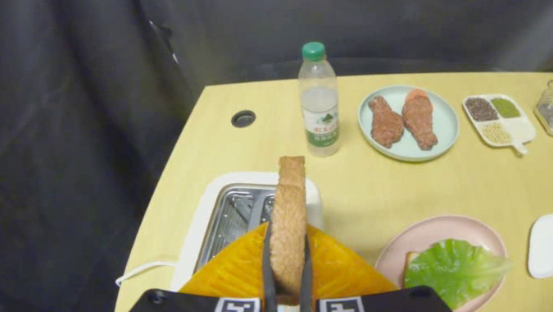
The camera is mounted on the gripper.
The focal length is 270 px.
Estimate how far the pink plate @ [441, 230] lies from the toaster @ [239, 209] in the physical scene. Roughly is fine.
294 millimeters
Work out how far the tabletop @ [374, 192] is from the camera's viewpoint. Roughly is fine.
432 millimeters
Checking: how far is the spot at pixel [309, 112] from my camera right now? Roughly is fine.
422 millimeters
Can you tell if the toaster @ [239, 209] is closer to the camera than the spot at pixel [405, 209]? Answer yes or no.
yes
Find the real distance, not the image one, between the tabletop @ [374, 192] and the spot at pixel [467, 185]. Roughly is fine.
174 millimeters
